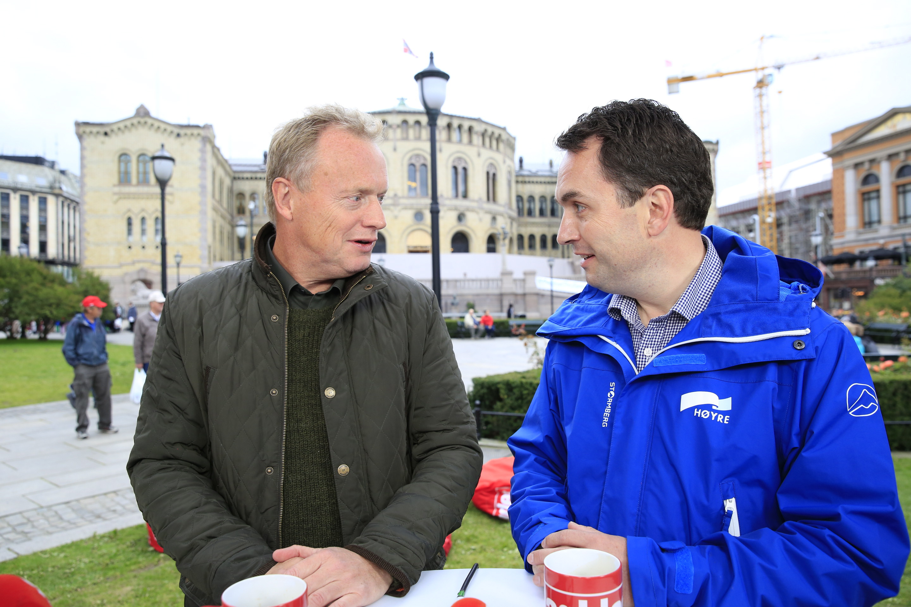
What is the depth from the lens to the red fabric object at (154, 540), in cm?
427.0
